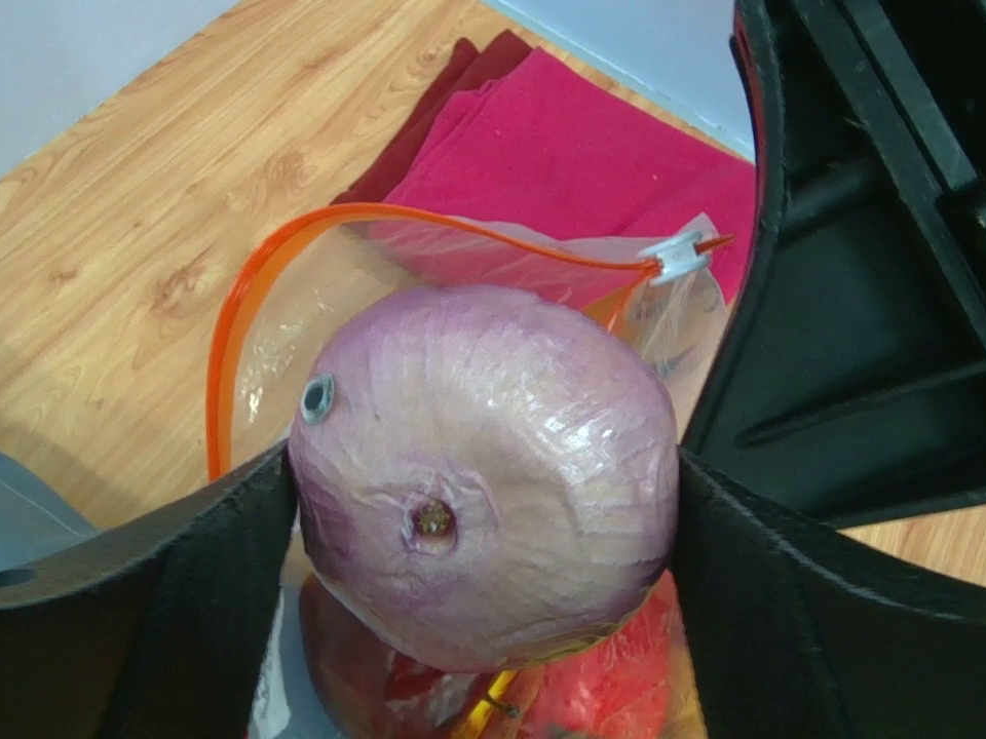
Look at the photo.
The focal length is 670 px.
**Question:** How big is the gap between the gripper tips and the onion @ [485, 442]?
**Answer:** roughly 3.7 cm

